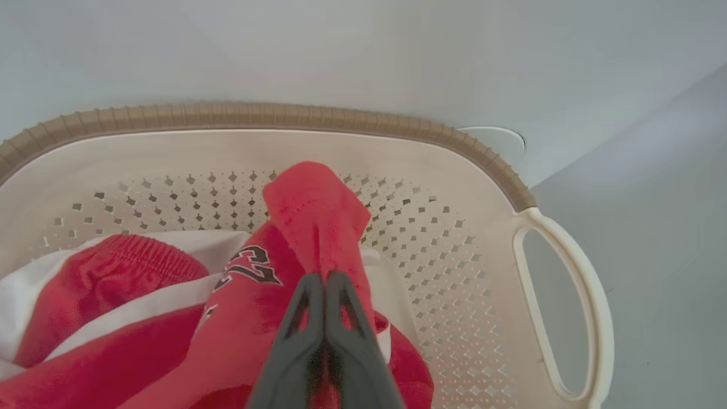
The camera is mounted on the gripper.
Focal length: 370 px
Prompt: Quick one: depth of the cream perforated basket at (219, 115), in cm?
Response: around 19.0 cm

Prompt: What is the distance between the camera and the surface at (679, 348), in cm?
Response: around 41.7 cm

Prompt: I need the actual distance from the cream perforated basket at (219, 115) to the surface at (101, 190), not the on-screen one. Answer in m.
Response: around 0.089 m

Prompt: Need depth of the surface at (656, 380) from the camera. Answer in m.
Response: around 0.390 m

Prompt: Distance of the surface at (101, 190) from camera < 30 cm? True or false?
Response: true

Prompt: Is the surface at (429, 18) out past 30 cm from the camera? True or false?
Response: false

